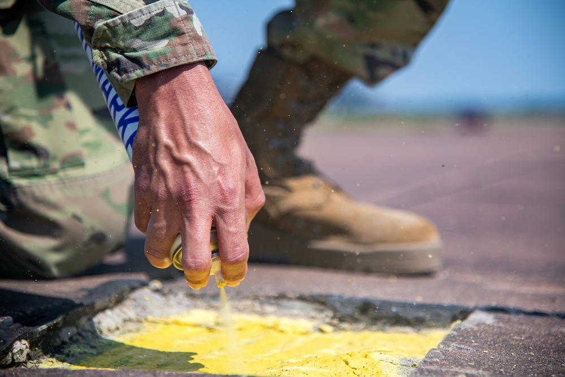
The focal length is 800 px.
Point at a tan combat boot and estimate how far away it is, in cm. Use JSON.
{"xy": [309, 195], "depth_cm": 94.0}
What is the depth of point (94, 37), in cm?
56.6
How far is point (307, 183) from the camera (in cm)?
95.1
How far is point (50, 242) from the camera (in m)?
0.78
